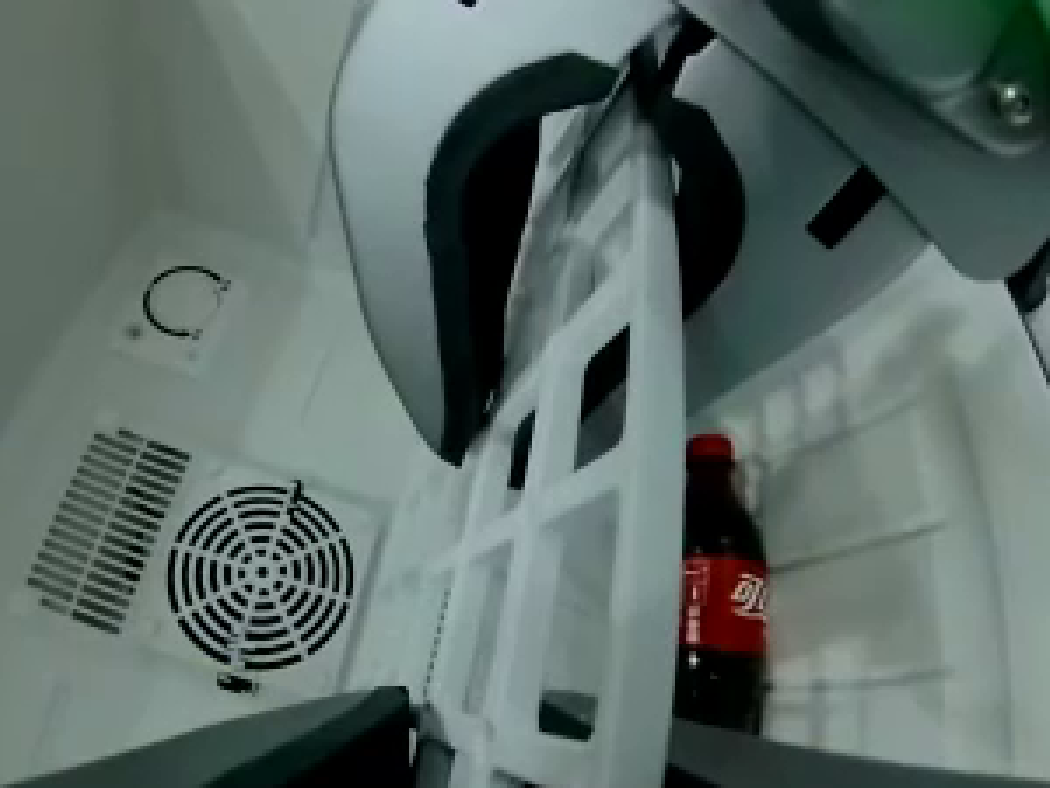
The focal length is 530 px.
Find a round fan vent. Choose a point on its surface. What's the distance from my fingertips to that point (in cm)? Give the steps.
Where the fingertips would meet: at (501, 688), depth: about 11.0 cm
Round fan vent: at (264, 562), depth: about 21.6 cm
Forward = object depth - fingertip depth = 21.6 - 11.0 = 10.6 cm
Right of the fingertips: about -9.4 cm
Down from the fingertips: about -0.3 cm
Total distance = sqrt(forward^2 + right^2 + down^2) = sqrt(10.6^2 + (-9.4)^2 + (-0.3)^2) = 14.2 cm
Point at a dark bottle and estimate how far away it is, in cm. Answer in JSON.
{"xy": [722, 576], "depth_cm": 23.8}
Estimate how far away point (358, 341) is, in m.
0.280
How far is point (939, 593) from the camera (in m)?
0.167
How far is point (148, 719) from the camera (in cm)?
18.3
